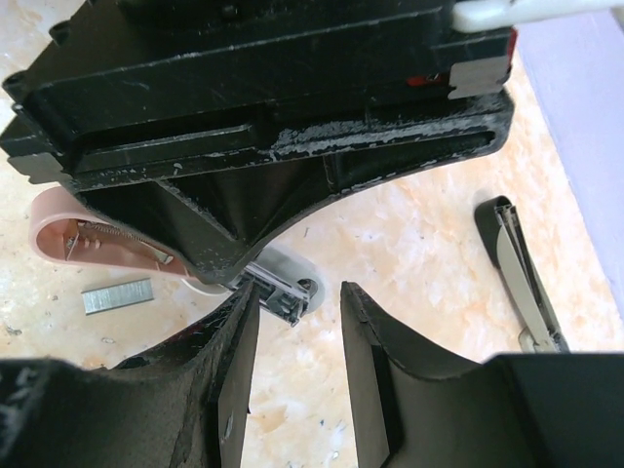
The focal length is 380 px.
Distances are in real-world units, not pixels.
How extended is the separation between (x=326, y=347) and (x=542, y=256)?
0.277m

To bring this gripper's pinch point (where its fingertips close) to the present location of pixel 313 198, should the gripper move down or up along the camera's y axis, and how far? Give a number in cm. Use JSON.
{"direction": "up", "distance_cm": 3.0}

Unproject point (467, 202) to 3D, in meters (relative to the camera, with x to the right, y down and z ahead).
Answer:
(0.145, -0.033, 0.356)

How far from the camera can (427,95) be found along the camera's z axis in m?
0.075

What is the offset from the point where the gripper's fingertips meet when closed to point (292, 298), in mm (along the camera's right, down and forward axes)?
(-4, 6, 14)

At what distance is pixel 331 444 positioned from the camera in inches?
10.42

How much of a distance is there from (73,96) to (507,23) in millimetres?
72

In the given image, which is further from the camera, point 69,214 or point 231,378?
point 69,214

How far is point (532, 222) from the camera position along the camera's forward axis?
1.316 ft

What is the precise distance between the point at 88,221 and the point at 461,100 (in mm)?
119

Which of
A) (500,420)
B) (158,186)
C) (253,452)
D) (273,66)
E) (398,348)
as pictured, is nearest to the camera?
(500,420)

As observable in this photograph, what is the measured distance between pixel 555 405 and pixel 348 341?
95 mm

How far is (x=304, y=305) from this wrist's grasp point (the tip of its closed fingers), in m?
0.019

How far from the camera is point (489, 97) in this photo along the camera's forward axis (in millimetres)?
73

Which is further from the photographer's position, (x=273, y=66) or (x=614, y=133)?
(x=614, y=133)

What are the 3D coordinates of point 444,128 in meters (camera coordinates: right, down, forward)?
(0.026, -0.021, 0.073)

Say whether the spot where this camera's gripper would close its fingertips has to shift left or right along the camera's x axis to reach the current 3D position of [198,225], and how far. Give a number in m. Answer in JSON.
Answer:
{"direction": "left", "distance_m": 0.033}

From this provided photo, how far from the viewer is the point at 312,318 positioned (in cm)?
26.8

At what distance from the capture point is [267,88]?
0.211 feet

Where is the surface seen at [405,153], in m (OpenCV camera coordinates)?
(0.021, -0.018, 0.084)

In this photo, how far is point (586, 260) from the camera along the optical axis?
44.4cm

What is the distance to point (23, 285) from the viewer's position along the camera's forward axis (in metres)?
0.193

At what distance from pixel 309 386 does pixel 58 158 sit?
0.750ft

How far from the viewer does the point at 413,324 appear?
12.22 inches

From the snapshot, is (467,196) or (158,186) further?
(467,196)

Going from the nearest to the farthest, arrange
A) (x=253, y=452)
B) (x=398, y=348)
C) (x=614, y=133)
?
(x=398, y=348)
(x=253, y=452)
(x=614, y=133)

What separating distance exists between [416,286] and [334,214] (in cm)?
9.5
